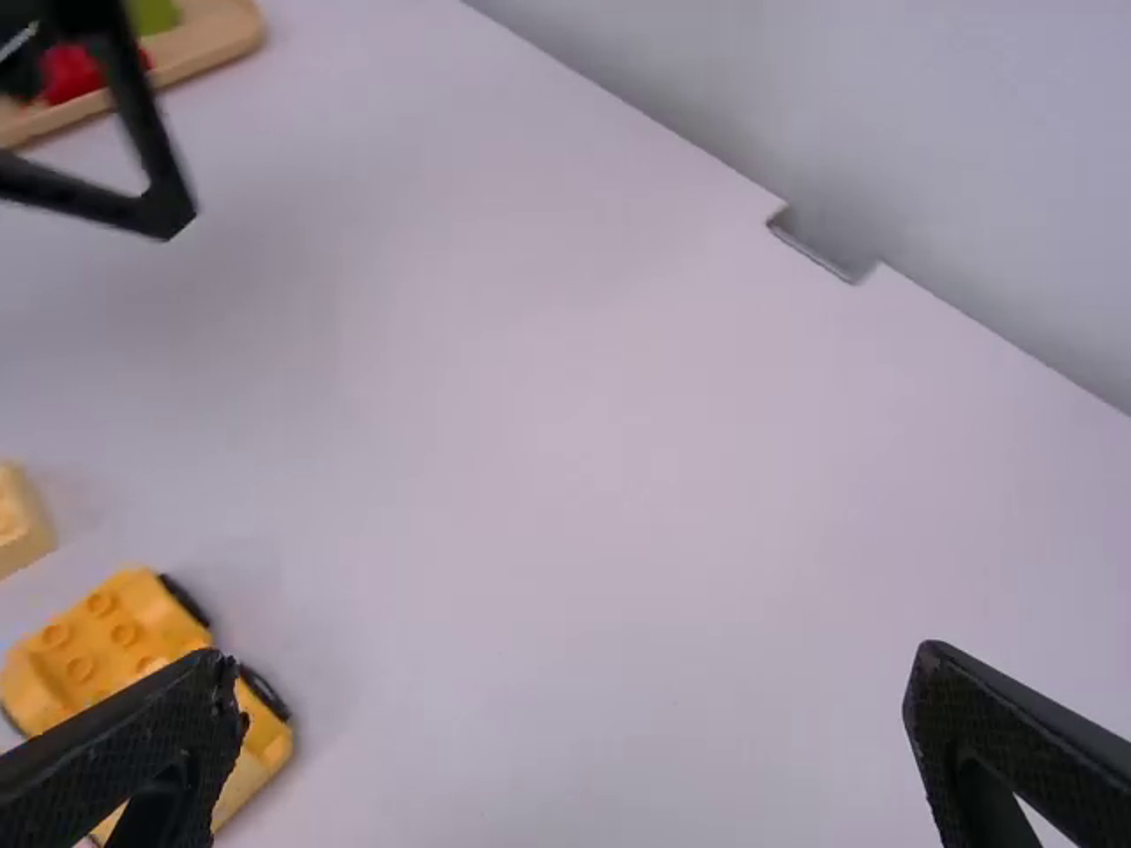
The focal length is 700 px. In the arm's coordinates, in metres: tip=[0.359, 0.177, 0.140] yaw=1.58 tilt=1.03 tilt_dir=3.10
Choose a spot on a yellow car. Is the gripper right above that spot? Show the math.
Yellow car: at (138, 622)
Where the gripper would land: (531, 804)
Error right in the image ≈ -0.142 m
Error up in the image ≈ 0.053 m
Image right, in the arm's axes = (cos(yaw), sin(yaw)) = (cos(1.58), sin(1.58)) = (-0.009, 1.000)
Image up, in the arm's axes = (-sin(yaw), cos(yaw)) = (-1.000, -0.009)
Move = error right * image right + error up * image up = -0.142 * (-0.009, 1.000) + 0.053 * (-1.000, -0.009) = (-0.052, -0.142) m
New position = tip + move = (0.359, 0.177) + (-0.052, -0.142) = (0.307, 0.035) m
Length of the move = sqrt((-0.052)^2 + (-0.142)^2) = 0.151 m
Lined up (within 0.02 m)? 0.151 >= 0.02, so no
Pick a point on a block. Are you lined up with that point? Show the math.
Block: at (25, 525)
Where the gripper would land: (531, 804)
Error right in the image ≈ -0.196 m
Error up in the image ≈ 0.090 m
Image right, in the arm's axes = (cos(yaw), sin(yaw)) = (cos(1.58), sin(1.58)) = (-0.009, 1.000)
Image up, in the arm's axes = (-sin(yaw), cos(yaw)) = (-1.000, -0.009)
Move = error right * image right + error up * image up = -0.196 * (-0.009, 1.000) + 0.090 * (-1.000, -0.009) = (-0.088, -0.197) m
New position = tip + move = (0.359, 0.177) + (-0.088, -0.197) = (0.271, -0.020) m
Length of the move = sqrt((-0.088)^2 + (-0.197)^2) = 0.216 m
Lined up (within 0.02 m)? 0.216 >= 0.02, so no
